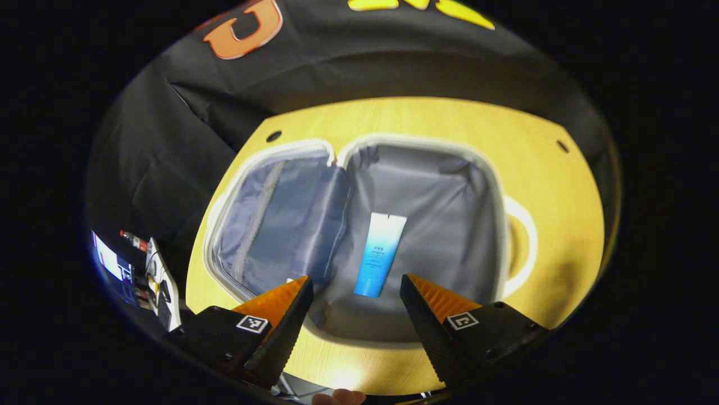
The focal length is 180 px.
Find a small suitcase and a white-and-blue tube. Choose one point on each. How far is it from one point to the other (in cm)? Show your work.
Small suitcase: pixel (483, 186), depth: about 19.4 cm
White-and-blue tube: pixel (379, 253), depth: about 21.0 cm
Difference across the image: about 16.9 cm
Depth difference = 21.0 - 19.4 = 1.6 cm
Distance = sqrt(difference across the image^2 + depth difference^2) = sqrt(16.9^2 + 1.6^2) = 17.0 cm
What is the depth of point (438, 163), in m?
0.24
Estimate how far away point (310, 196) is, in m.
0.24
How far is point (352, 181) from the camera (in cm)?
24.5
